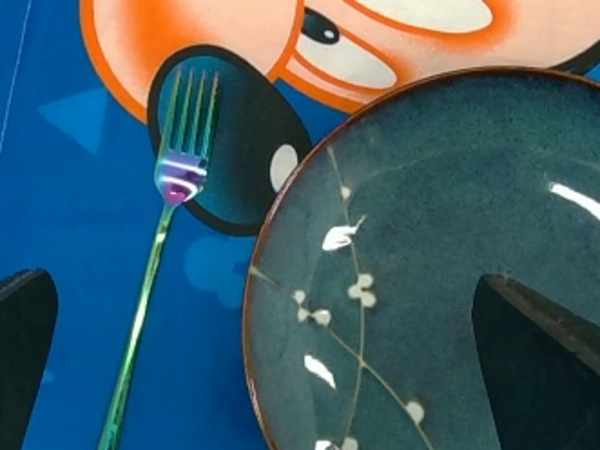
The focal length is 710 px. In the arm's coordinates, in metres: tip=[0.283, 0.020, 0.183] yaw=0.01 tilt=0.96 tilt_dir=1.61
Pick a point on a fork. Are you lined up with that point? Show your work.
Fork: at (191, 124)
Spot straight below the gripper: (295, 271)
Offset right in the picture ≈ -0.047 m
Offset up in the picture ≈ 0.065 m
Picture right, in the arm's axes = (cos(yaw), sin(yaw)) = (cos(0.01), sin(0.01)) = (1.000, 0.010)
Picture up, in the arm's axes = (-sin(yaw), cos(yaw)) = (-0.010, 1.000)
Move = offset right × picture right + offset up × picture up = -0.047 × (1.000, 0.010) + 0.065 × (-0.010, 1.000) = (-0.048, 0.065) m
Target = tip + move = (0.283, 0.020) + (-0.048, 0.065) = (0.235, 0.085) m
Distance to move = √((-0.048)² + 0.065²) = 0.081 m
Lined up (within 0.02 m)? 0.081 ≥ 0.02, so no
